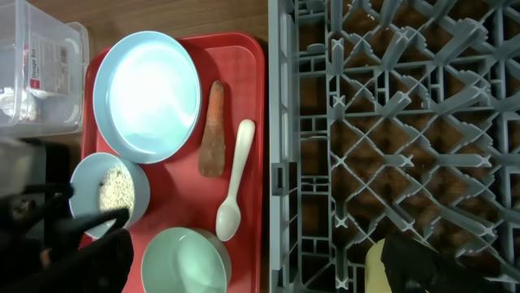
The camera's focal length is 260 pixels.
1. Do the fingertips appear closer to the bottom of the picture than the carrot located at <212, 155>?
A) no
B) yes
B) yes
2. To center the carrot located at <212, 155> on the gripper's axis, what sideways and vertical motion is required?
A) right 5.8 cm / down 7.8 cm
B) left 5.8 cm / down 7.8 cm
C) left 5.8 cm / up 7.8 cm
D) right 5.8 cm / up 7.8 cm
B) left 5.8 cm / down 7.8 cm
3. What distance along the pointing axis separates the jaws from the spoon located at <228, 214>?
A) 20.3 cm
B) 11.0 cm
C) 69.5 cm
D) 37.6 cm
A) 20.3 cm
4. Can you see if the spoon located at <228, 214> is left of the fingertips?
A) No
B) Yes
B) Yes
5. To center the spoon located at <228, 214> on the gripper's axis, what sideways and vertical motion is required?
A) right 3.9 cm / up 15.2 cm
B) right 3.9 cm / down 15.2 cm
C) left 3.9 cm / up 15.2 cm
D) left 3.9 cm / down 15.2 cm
D) left 3.9 cm / down 15.2 cm
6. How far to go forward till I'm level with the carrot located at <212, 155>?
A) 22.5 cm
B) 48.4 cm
A) 22.5 cm
